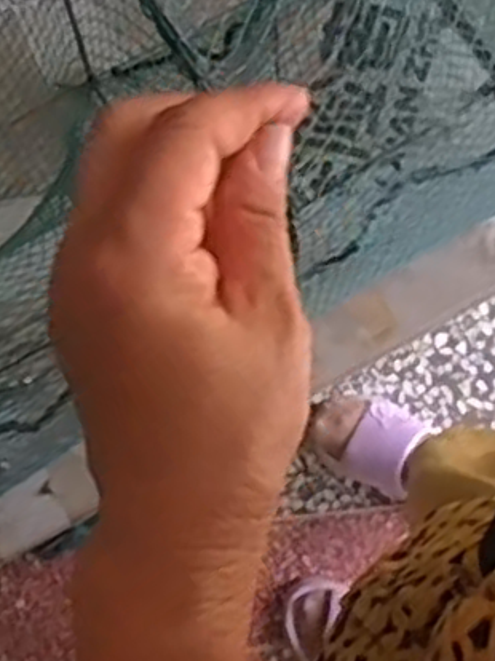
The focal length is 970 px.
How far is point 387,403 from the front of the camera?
3.880 ft

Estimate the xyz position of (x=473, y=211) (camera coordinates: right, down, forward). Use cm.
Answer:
(13.5, -7.1, 57.5)

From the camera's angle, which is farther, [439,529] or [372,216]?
[372,216]

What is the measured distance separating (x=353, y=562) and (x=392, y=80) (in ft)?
2.444

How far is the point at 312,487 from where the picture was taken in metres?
1.201

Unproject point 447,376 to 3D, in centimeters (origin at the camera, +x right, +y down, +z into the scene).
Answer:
(25.2, 5.6, 123.1)

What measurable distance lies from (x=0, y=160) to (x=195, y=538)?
405 mm

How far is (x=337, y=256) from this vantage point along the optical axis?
56.7 centimetres

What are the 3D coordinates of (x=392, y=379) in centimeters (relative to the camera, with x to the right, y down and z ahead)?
(18.1, 5.9, 122.5)

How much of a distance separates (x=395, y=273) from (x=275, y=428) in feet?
1.100

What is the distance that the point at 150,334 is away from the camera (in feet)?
0.740

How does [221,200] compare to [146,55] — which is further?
[146,55]

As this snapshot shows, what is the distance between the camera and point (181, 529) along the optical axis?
0.234 meters

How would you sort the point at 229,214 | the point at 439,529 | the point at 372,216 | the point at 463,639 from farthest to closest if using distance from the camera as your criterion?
1. the point at 372,216
2. the point at 439,529
3. the point at 463,639
4. the point at 229,214

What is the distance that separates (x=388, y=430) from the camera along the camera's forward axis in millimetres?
1155

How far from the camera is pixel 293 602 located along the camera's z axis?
3.796 ft

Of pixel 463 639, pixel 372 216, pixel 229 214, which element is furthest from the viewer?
pixel 372 216

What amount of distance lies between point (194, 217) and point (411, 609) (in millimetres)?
219

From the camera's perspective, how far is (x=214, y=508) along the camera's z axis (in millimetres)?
232

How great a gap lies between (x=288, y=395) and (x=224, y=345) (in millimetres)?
23

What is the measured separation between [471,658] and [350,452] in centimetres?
87.3

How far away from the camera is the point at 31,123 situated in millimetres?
583
